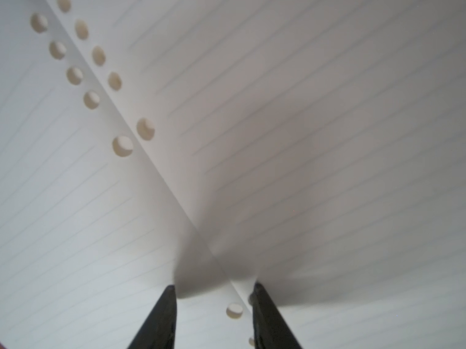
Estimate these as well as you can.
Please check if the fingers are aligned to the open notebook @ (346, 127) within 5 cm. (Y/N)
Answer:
N
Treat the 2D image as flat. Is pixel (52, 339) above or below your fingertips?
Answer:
Below
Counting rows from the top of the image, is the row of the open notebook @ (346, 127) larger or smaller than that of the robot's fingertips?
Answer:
Smaller
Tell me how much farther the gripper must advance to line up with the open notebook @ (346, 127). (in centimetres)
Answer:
Around 0.9 cm
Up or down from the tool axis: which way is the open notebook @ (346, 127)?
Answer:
Up
